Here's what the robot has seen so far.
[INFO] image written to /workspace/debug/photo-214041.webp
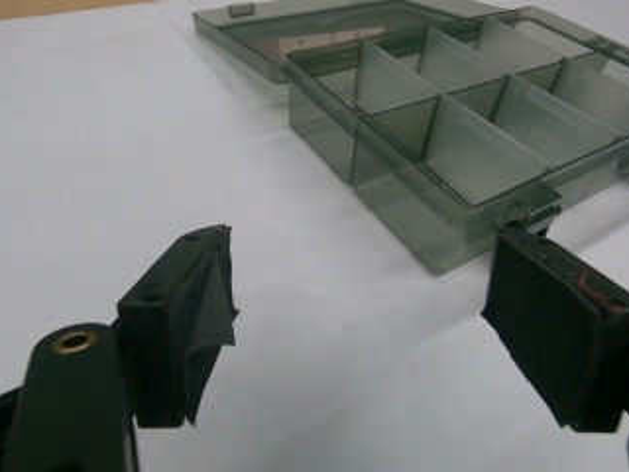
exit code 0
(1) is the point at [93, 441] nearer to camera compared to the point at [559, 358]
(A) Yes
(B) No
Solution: A
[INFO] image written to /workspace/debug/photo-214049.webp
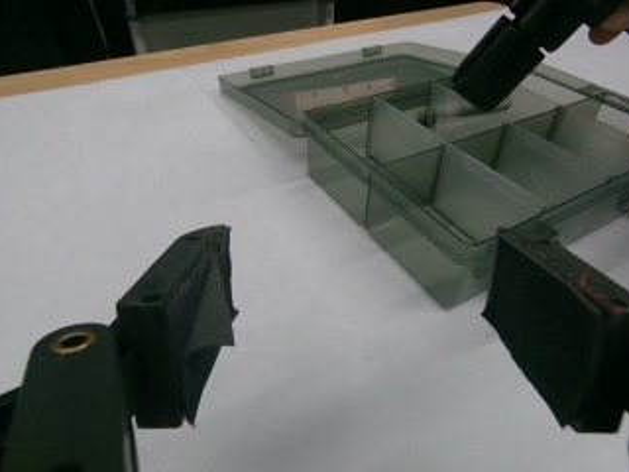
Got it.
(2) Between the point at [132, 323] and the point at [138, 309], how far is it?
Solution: 0.3 cm
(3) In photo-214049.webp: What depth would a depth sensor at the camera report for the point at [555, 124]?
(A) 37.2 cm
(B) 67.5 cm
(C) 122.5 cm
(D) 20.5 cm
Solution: A
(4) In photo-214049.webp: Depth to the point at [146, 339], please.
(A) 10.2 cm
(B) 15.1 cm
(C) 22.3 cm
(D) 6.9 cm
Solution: D
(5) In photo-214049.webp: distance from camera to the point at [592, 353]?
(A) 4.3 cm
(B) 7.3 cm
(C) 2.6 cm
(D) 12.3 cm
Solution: B
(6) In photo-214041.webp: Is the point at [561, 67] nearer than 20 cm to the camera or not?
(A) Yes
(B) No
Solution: B
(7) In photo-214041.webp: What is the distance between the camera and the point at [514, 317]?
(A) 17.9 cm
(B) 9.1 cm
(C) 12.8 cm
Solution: B
